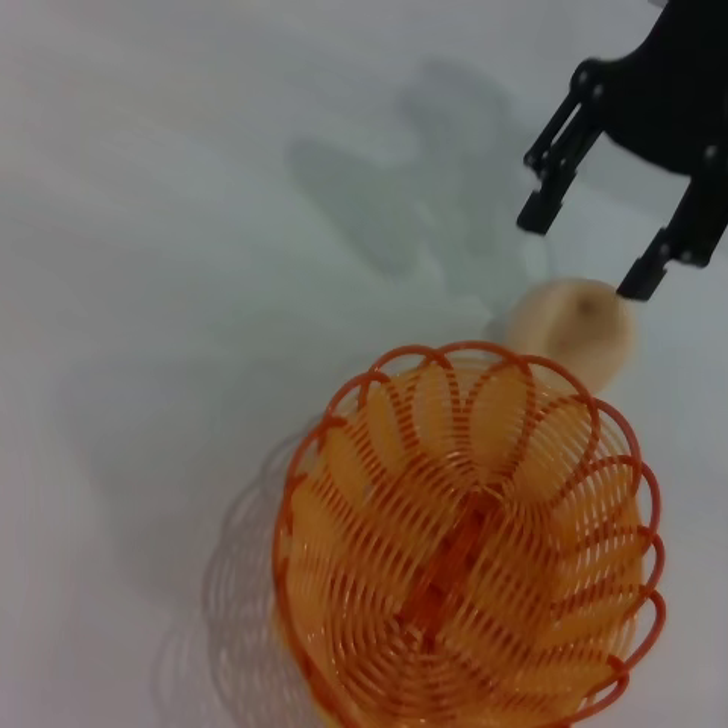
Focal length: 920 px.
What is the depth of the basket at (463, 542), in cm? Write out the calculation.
Physical size ≈ 13.7 cm
Edges: (275, 535), (657, 535)
Size in pixels = 657 - 275 = 382 px
Depth = focal length × physical size / size in pixels = 920 × 13.7 / 382 = 33.0 cm
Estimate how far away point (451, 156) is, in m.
0.56
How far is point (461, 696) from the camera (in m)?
0.31
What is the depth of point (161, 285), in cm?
41.4
